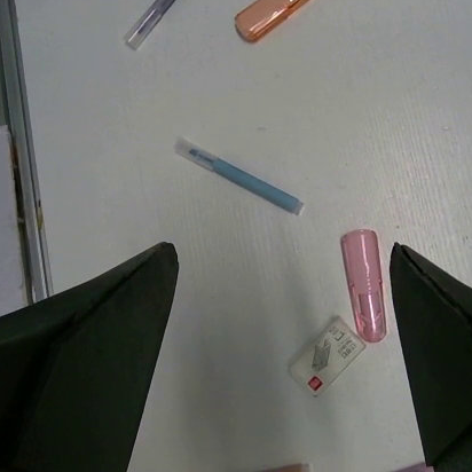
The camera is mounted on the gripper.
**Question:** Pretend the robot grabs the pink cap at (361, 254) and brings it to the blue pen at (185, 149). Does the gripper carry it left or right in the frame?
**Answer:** left

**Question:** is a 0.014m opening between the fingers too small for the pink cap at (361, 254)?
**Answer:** yes

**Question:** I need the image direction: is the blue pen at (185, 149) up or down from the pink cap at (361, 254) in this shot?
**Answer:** up

